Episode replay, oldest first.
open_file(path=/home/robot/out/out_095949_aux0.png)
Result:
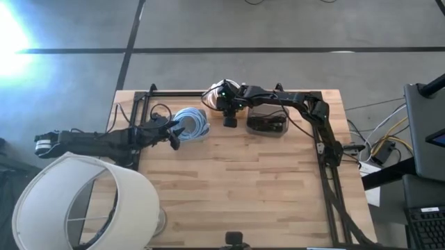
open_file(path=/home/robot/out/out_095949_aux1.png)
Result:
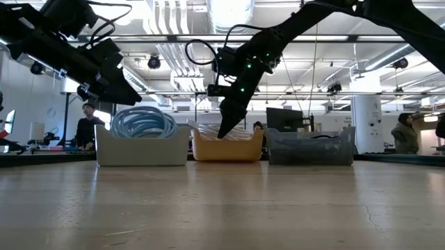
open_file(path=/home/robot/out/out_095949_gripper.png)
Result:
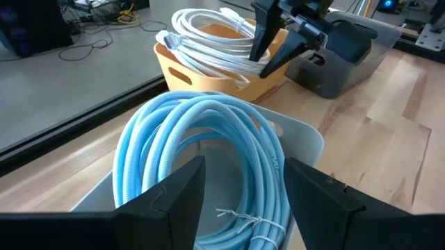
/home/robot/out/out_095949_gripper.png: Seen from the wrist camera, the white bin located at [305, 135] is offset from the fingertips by 69 mm right.
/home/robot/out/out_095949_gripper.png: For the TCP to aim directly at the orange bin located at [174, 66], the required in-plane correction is 75 mm left and 30 mm up.
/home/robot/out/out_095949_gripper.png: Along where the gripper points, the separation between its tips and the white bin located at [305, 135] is 109 mm.
